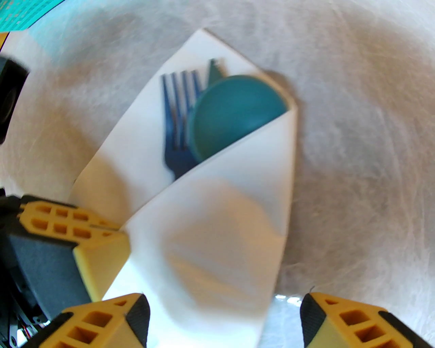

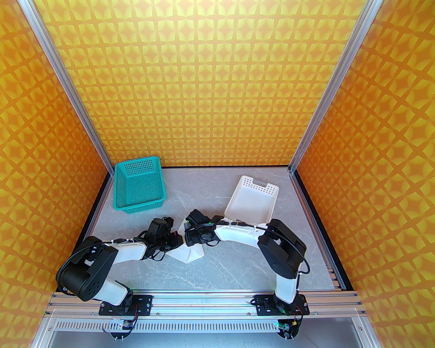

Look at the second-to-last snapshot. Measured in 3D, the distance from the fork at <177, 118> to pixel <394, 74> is 5 in.
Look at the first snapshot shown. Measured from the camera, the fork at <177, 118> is 4 in away.
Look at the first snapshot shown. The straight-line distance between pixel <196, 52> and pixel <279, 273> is 5 in.
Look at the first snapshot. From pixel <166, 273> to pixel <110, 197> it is 2 in.
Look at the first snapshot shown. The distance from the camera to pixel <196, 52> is 4 in.
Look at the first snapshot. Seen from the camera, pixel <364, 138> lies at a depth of 4 in.
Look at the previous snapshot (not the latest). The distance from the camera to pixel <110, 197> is 5 in.
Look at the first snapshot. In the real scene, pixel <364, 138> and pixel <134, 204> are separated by 5 in, point to point.
